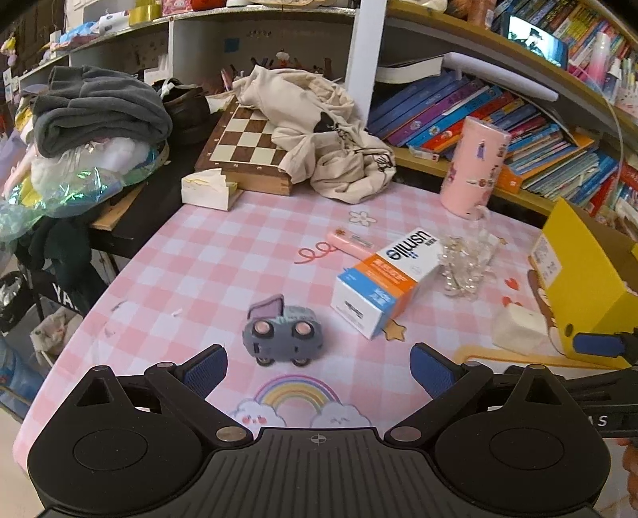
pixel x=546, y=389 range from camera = 7.0 centimeters.
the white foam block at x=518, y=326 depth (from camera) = 24.3 centimeters.
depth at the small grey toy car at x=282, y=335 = 21.1 centimeters.
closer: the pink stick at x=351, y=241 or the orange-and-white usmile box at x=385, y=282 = The orange-and-white usmile box.
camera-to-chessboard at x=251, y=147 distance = 40.2 centimeters.
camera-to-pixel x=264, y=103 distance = 35.4 centimeters.
